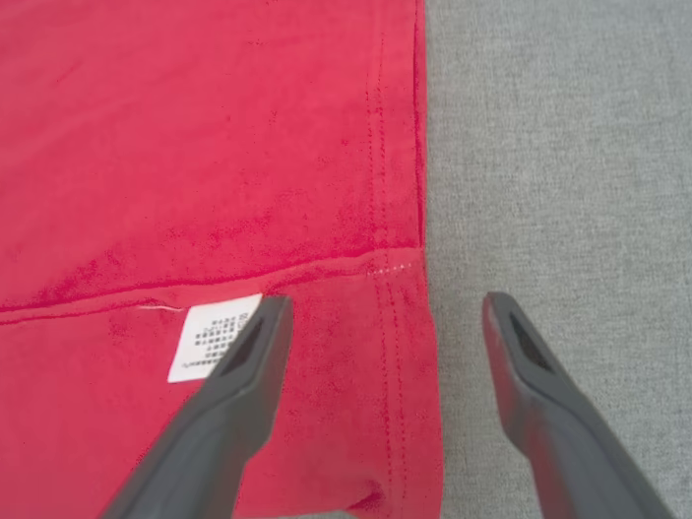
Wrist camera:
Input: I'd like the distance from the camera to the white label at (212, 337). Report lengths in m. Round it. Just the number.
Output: 0.17
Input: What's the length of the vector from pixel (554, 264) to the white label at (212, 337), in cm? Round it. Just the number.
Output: 12
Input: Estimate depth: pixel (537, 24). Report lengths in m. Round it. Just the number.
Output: 0.19
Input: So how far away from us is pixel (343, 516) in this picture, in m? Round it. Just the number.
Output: 0.17
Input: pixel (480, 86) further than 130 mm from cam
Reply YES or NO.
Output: YES
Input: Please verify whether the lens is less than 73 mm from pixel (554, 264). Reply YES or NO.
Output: NO
